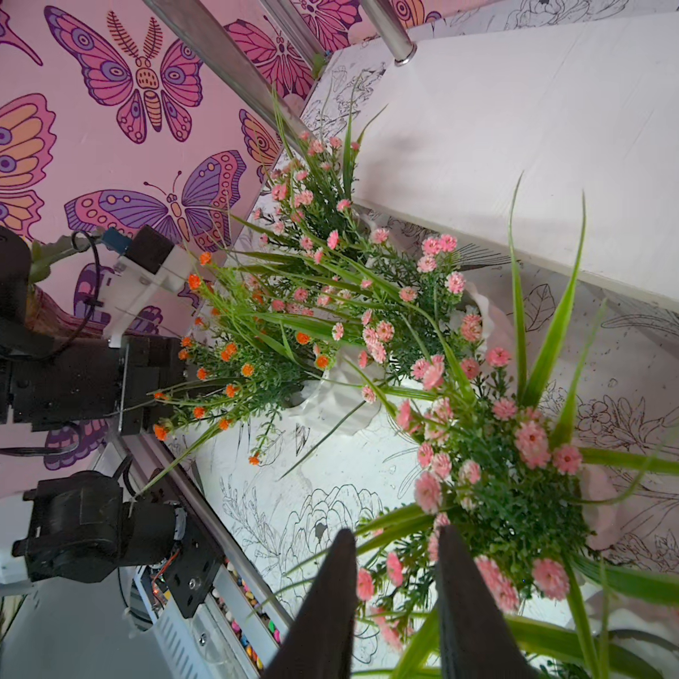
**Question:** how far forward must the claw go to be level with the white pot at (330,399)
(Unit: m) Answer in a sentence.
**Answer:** In the pointing direction, the distance still to close between the jaws and the white pot at (330,399) is 0.210 m.

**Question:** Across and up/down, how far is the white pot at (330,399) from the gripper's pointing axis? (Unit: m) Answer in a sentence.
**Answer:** The in-plane displacement from the gripper axis to the white pot at (330,399) amounts to 0.057 m left and 0.109 m down.

